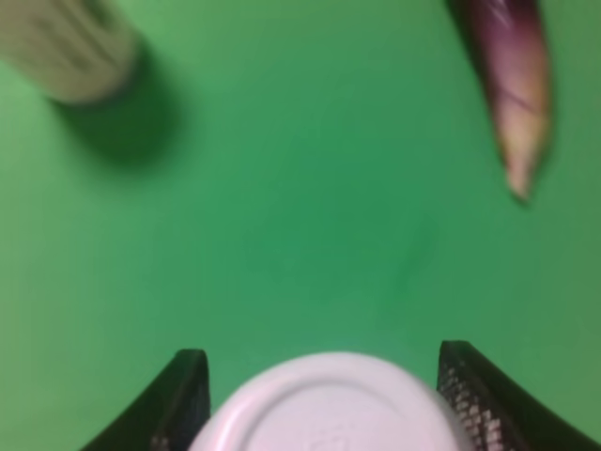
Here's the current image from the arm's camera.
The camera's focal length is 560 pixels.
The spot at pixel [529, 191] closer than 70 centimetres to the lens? yes
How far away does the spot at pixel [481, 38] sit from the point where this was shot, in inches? It's roughly 11.0 inches from the lens.
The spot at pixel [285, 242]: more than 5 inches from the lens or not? yes
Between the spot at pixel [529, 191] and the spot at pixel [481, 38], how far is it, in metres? Roughly 0.079 metres in a straight line.
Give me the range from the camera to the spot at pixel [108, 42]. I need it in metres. 0.259 metres from the camera.
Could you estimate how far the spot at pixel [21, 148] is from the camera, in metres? The camera is 0.319 metres from the spot at pixel [21, 148].
